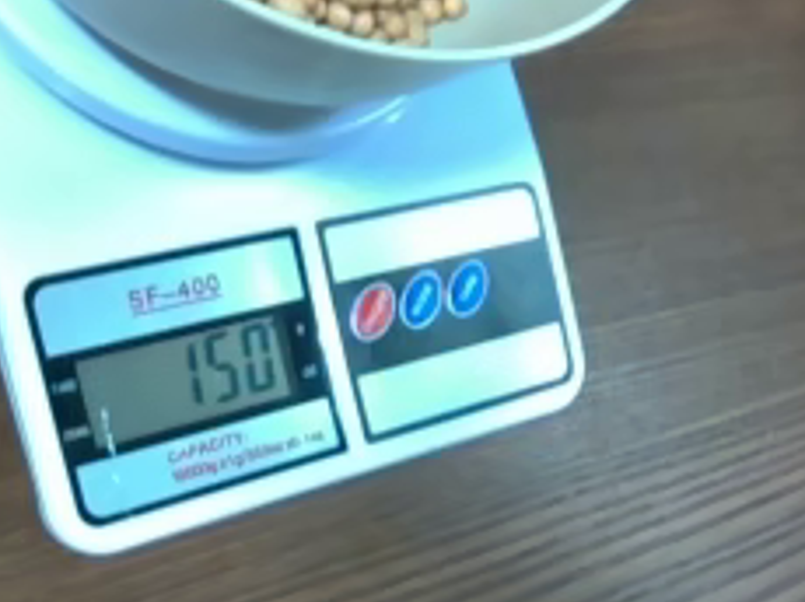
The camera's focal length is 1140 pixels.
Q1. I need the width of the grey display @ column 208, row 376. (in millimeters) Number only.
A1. 20

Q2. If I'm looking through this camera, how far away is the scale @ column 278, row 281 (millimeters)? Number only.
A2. 270

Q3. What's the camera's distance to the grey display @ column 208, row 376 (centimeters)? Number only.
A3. 26.2

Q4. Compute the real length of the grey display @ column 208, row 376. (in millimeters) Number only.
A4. 48

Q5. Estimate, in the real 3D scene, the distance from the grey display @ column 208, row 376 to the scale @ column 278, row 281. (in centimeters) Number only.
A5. 2.9

